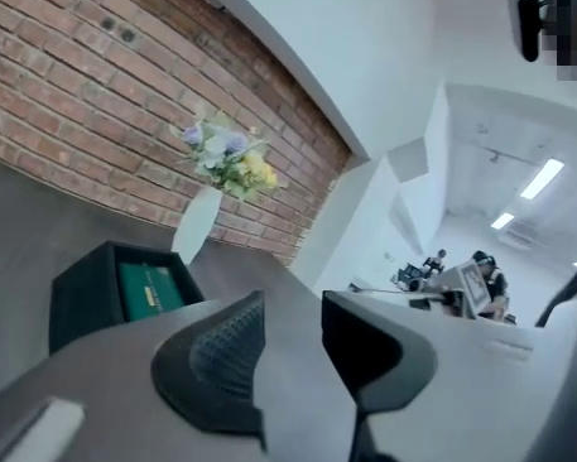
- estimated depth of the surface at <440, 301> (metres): 0.174
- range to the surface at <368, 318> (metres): 0.077
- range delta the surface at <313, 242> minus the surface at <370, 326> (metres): 0.944
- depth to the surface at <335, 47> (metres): 0.458
